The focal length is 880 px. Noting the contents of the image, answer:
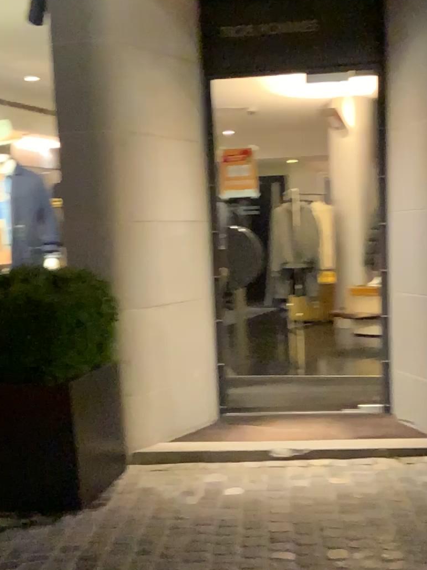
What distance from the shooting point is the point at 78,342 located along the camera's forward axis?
13.1 ft

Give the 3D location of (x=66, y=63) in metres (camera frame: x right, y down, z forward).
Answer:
(-0.75, -1.13, 4.60)

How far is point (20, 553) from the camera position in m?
3.49

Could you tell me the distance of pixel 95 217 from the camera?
4602 mm

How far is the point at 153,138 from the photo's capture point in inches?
198

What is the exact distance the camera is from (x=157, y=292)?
497 centimetres

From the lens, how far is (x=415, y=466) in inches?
167

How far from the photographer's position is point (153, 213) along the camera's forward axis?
498 cm

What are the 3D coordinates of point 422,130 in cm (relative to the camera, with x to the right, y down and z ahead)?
(109, -80, 456)

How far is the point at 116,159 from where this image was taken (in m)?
4.65

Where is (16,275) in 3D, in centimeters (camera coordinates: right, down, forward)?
(-93, -4, 421)

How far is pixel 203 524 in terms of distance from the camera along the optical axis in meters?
3.67
